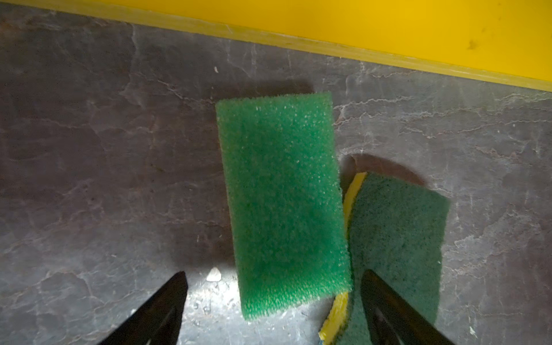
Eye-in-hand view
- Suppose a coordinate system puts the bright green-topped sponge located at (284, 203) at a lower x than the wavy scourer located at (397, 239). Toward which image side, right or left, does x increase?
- Right
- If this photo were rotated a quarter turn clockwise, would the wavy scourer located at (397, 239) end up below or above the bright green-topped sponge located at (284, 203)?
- Below
